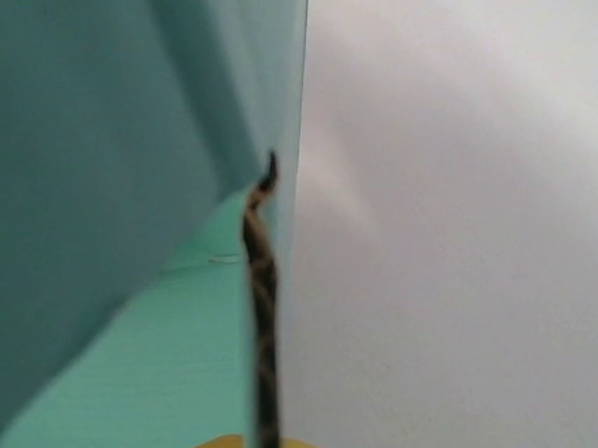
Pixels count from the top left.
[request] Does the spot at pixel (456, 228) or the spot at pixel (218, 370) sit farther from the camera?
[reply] spot at pixel (456, 228)
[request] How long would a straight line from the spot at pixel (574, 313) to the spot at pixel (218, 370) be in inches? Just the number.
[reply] 6.4
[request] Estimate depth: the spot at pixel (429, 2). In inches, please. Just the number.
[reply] 14.4
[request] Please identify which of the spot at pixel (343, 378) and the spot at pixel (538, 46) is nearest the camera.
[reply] spot at pixel (343, 378)
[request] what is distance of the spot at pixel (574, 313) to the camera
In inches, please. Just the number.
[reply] 9.9
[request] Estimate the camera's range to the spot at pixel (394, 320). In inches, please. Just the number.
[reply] 9.6
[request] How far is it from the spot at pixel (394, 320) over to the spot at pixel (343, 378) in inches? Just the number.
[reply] 1.4
